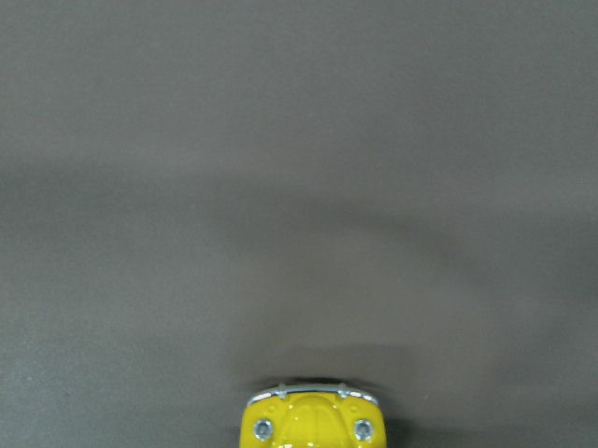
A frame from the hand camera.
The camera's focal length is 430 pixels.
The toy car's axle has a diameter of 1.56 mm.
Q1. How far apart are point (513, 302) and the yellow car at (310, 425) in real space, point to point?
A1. Close to 7.7 cm.

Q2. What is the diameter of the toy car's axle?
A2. 1.56 mm

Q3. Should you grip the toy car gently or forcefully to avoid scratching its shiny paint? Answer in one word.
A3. Gently

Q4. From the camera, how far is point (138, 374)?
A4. The camera is 14.9 cm from point (138, 374).

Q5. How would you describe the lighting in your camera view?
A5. The lighting is dim, with soft shadows falling across the grey surface.

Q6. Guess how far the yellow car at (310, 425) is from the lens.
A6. Maybe 13.2 cm.

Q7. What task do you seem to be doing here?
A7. I seem to be approaching a toy car, perhaps to pick it up, though the photo alone doesn't confirm it.

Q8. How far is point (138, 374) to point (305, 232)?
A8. Roughly 7.8 cm.

